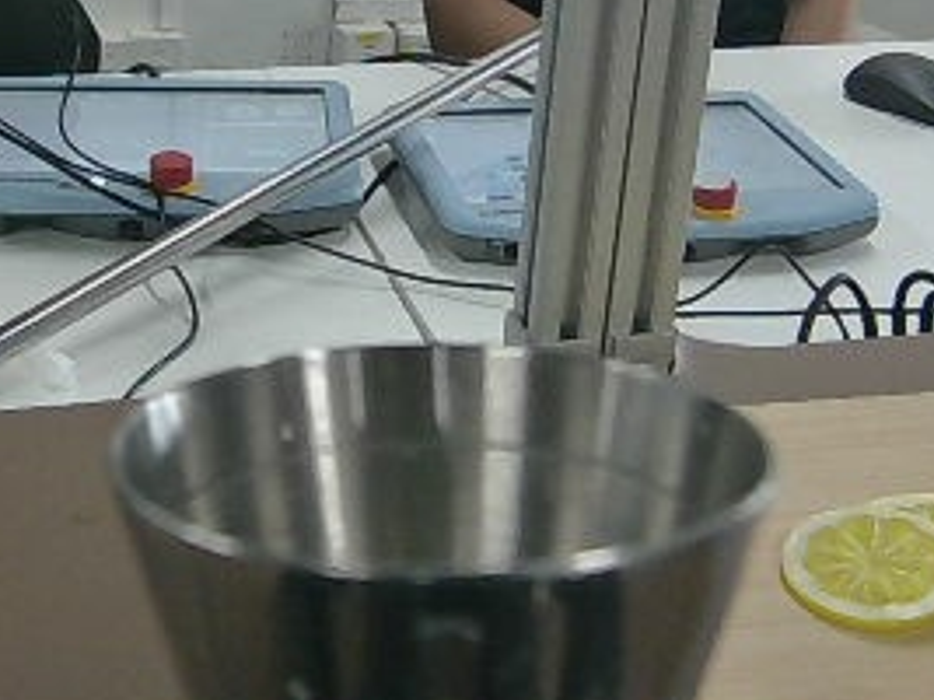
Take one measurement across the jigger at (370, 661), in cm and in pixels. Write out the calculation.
Actual span ≈ 8.1 cm
Edge pixels: (176, 661), (704, 661)
Span in pixels = 704 - 176 = 528 px
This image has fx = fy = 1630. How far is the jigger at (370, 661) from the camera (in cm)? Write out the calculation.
Depth = focal length · actual span / span in pixels = 1630 · 8.1 / 528 = 25.0 cm
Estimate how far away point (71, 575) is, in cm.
55.1
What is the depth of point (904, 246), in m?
1.074
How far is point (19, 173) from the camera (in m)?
1.064
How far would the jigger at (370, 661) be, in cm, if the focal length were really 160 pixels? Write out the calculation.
Depth = focal length · actual span / span in pixels = 160 · 8.1 / 528 = 2.5 cm
